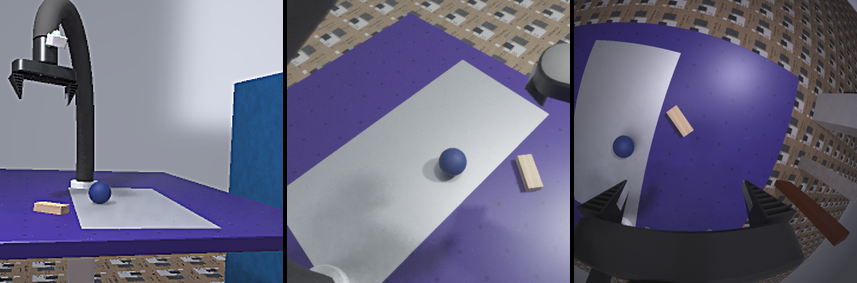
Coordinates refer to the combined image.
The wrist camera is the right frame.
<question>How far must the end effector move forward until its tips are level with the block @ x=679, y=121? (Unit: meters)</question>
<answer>0.226 m</answer>
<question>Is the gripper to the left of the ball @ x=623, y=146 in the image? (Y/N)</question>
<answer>N</answer>
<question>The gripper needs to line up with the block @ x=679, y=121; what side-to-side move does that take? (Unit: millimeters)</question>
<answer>left 25 mm</answer>
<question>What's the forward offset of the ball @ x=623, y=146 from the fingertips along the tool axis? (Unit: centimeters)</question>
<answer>17.1 cm</answer>
